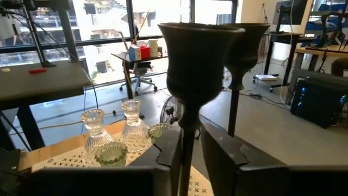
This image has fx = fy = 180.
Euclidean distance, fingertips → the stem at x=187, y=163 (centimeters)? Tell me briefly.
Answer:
approx 2.3cm
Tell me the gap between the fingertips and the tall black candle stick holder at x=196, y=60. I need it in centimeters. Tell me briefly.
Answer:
5.1cm, roughly.
